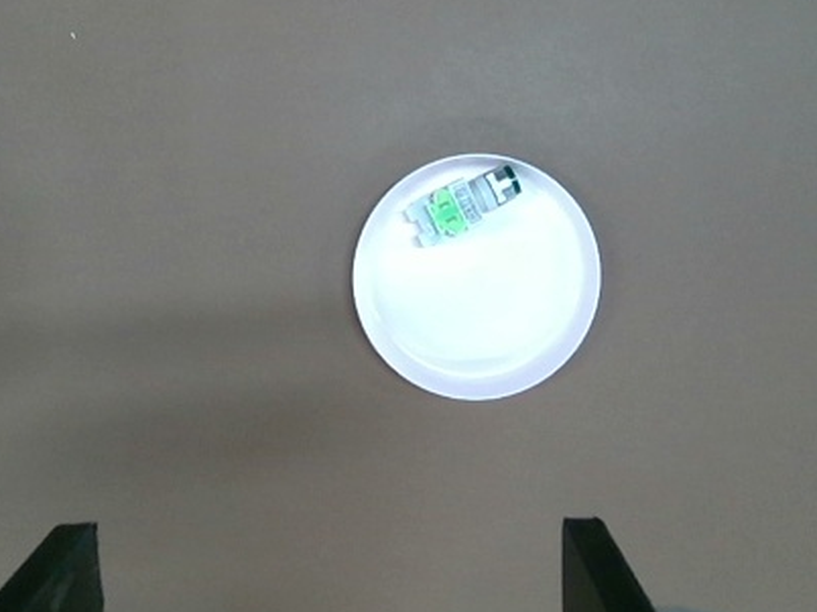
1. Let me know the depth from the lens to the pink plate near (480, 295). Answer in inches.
23.7 inches.
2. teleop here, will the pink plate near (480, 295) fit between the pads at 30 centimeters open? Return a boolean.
True
